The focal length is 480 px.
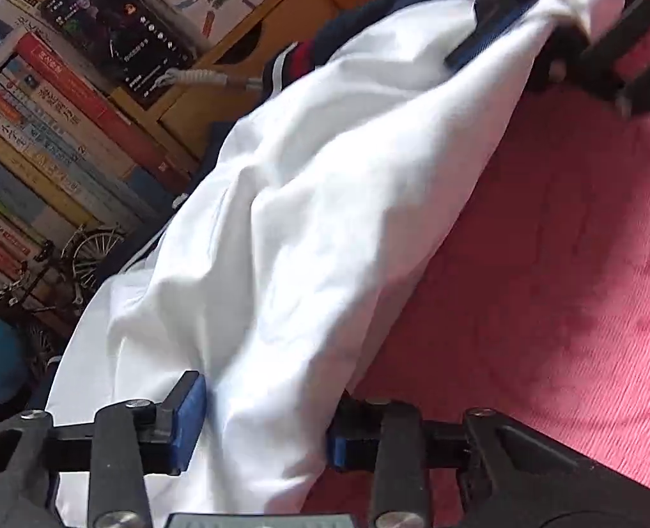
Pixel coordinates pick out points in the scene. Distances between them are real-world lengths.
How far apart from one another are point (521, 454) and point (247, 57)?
435 mm

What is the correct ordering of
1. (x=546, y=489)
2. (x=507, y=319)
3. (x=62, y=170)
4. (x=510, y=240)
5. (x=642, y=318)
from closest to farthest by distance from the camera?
(x=546, y=489), (x=642, y=318), (x=507, y=319), (x=510, y=240), (x=62, y=170)

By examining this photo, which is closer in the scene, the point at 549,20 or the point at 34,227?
the point at 549,20

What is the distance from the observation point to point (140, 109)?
0.389 metres

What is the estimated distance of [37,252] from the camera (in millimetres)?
381

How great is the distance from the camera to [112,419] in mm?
86

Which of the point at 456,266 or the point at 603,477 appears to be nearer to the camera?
the point at 603,477

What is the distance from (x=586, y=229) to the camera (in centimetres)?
14.8

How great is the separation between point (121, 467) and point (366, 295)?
6.6 centimetres

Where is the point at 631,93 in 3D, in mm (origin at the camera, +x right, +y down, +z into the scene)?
(97, -52, 120)

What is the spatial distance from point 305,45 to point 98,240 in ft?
0.825

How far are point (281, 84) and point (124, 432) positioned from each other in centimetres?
32.1

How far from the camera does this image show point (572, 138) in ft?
0.586

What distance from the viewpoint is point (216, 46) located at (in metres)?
0.414

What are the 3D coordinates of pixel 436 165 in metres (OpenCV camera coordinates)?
(0.030, -0.026, 0.122)

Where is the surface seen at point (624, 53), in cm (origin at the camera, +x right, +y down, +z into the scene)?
(9.1, -6.1, 11.1)

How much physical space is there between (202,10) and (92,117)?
0.147 meters

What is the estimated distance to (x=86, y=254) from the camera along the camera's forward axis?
393 millimetres

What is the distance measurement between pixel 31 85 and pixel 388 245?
40.1 cm

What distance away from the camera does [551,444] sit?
8.0 cm

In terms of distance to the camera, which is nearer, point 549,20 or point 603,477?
point 603,477

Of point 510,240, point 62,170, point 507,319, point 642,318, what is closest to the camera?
point 642,318

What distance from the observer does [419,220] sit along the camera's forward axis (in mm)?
121
